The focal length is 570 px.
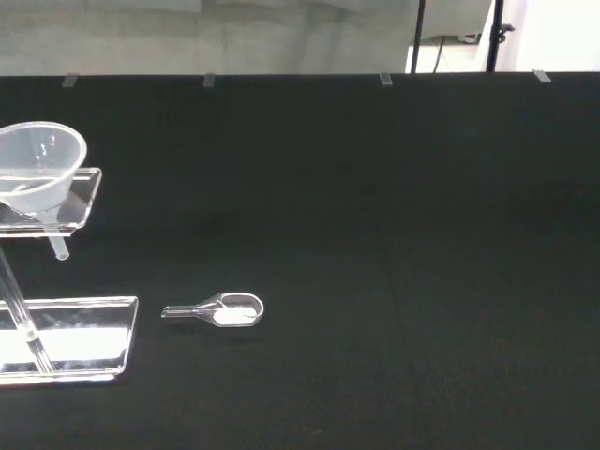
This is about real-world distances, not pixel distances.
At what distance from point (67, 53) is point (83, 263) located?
65.4 cm

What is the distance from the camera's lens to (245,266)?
0.67m

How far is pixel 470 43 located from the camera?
5.936ft

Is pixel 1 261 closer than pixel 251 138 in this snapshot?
Yes

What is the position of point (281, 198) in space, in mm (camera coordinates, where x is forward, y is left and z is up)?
(766, 28, 37)

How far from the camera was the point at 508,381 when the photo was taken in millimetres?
562

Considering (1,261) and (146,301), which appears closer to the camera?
(1,261)

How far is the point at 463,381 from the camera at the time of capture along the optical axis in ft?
1.84

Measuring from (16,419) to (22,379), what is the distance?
0.138 feet

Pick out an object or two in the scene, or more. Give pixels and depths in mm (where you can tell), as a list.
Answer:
- stand (66, 323): 596 mm
- clear scoop (230, 309)

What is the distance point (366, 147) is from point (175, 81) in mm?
370

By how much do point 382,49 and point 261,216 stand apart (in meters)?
0.60

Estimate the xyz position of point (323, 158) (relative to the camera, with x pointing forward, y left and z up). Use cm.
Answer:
(83.8, -3.1, 9.9)

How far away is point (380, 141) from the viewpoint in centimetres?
87.6

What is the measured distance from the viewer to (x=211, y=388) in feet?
1.79

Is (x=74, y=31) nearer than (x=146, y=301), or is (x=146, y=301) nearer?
(x=146, y=301)

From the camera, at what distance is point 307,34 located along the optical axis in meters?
1.14

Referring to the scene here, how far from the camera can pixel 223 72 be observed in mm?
1189
